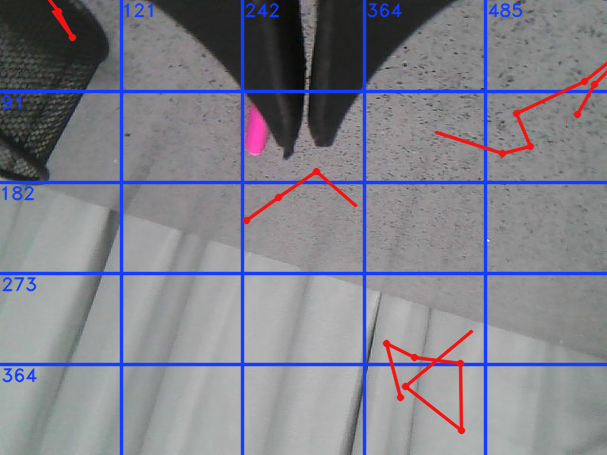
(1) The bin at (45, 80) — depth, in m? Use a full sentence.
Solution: From the viewpoint of this photo, the bin at (45, 80) is 0.272 meters away.
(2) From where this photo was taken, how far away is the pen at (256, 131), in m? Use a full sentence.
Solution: The camera is separated from the pen at (256, 131) by 0.318 meters.
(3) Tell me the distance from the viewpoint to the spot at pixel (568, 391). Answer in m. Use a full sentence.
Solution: In camera coordinates, the spot at pixel (568, 391) has a depth of 0.630 meters.
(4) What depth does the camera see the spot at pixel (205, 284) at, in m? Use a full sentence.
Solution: The depth at the spot at pixel (205, 284) is 0.663 meters.
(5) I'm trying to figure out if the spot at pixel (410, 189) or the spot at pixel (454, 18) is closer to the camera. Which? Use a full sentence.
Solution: Depth-wise, of the spot at pixel (410, 189) and the spot at pixel (454, 18), the nearer is the spot at pixel (454, 18).
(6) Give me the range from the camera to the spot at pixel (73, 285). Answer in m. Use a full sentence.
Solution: The spot at pixel (73, 285) has a depth from the camera of 0.667 meters.
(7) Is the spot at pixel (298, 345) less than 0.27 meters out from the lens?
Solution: no
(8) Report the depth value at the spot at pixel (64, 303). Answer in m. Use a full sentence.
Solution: The distance from the camera to the spot at pixel (64, 303) is 0.658 meters.
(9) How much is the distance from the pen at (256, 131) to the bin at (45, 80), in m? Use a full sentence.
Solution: The pen at (256, 131) and the bin at (45, 80) sit about 0.127 meters from each other.
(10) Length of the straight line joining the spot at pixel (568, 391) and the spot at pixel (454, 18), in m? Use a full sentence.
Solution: As the crow flies, the spot at pixel (568, 391) to the spot at pixel (454, 18) is 0.593 meters.
